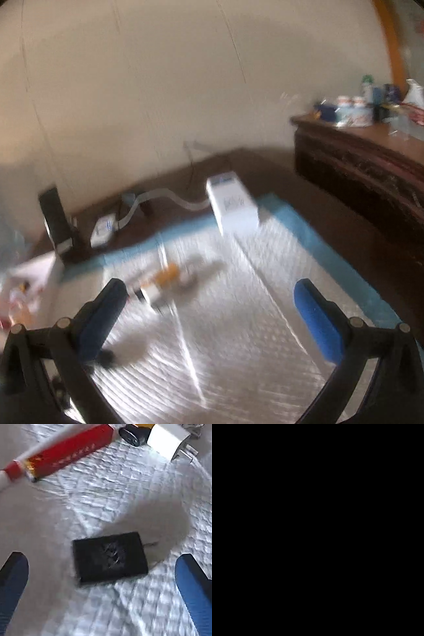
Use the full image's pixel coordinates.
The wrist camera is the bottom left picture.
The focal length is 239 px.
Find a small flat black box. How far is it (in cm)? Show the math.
Pixel: (110, 563)
Edge pixels: (74, 564), (145, 554)
Size in the image = √((145 − 74)² + (564 − 554)²) = 72 px
Physical size ≈ 4.2 cm
Depth = focal length × physical size ÷ size in the image = 239 × 4.2 ÷ 72 = 13.9 cm
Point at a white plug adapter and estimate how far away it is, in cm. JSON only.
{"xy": [168, 438], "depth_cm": 19.3}
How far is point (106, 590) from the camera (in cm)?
14.2
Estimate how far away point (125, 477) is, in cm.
18.9
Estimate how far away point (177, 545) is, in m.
0.164
